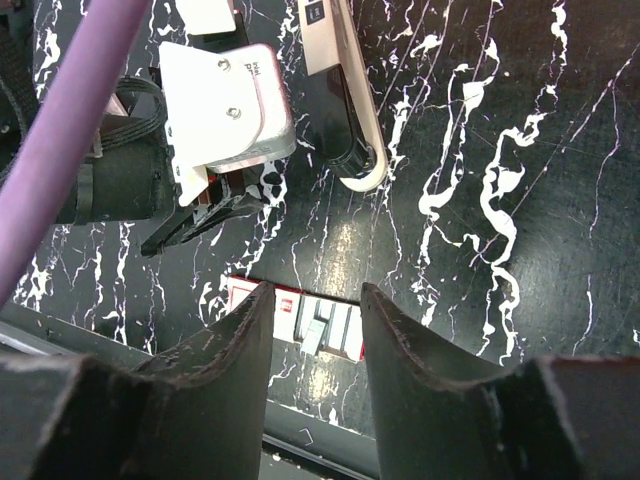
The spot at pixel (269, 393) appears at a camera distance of 32cm.
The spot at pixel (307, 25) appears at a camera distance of 26cm.
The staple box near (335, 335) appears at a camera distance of 30cm.
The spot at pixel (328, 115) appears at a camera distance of 24cm.
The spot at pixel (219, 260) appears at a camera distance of 34cm.
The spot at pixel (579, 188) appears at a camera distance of 24cm.
